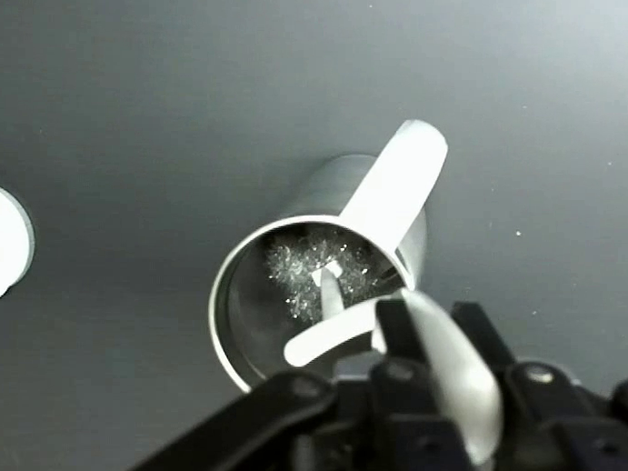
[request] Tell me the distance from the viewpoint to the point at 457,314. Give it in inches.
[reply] Around 6 in
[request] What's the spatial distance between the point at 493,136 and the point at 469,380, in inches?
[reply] Around 14 in
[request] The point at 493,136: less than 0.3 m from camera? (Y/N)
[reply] N
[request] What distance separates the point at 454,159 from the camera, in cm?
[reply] Around 47 cm
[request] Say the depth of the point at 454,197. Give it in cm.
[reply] Around 48 cm
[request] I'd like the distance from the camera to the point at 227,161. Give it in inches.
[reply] Around 20 in
